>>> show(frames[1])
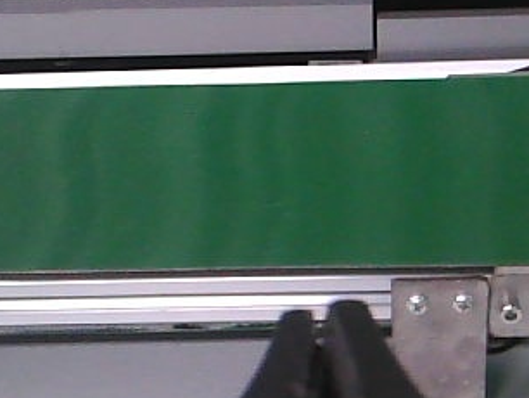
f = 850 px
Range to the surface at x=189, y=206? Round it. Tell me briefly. It's about 13 inches away.
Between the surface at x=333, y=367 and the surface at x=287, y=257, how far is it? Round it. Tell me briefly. Estimated: 8 inches.
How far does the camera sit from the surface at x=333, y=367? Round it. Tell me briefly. Maybe 4 inches.
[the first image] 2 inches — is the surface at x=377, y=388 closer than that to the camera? nope
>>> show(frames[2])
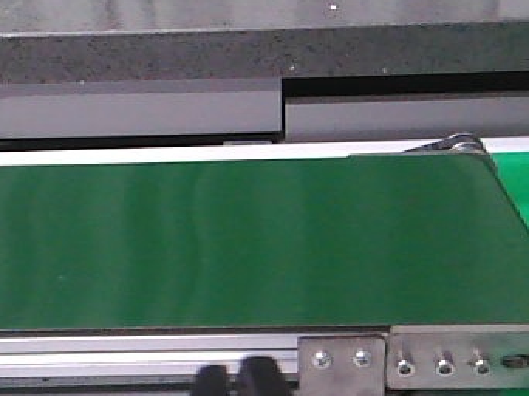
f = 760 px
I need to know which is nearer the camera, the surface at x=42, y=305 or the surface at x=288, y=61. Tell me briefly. the surface at x=42, y=305
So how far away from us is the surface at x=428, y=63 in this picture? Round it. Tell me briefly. Approximately 22 inches.
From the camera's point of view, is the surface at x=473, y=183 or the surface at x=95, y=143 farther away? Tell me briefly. The surface at x=95, y=143 is deeper.
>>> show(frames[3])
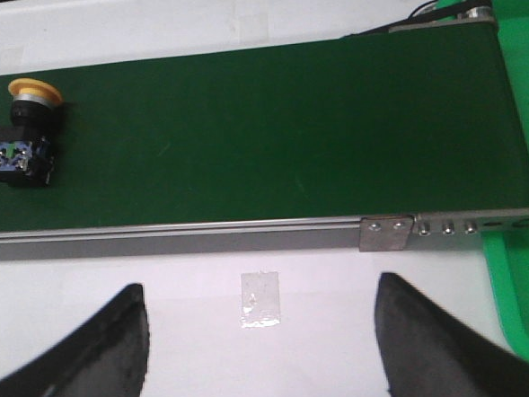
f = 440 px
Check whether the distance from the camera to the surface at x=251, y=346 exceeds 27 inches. nope
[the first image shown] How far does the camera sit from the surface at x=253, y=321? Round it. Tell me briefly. The depth is 12 inches.
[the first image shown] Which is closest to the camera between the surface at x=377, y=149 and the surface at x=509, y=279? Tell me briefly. It's the surface at x=509, y=279.
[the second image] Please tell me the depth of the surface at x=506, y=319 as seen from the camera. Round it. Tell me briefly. The depth is 12 inches.
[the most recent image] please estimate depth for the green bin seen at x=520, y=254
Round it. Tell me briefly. Roughly 13 inches.
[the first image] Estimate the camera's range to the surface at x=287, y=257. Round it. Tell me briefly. Depth: 12 inches.
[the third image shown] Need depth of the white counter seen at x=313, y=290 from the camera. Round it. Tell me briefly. Roughly 14 inches.
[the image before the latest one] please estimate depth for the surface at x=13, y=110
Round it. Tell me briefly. The surface at x=13, y=110 sits about 23 inches away.
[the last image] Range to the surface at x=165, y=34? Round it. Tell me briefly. Close to 19 inches.
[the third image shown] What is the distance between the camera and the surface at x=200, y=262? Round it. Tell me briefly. Estimated at 14 inches.
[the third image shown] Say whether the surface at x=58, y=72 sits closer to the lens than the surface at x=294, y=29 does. yep
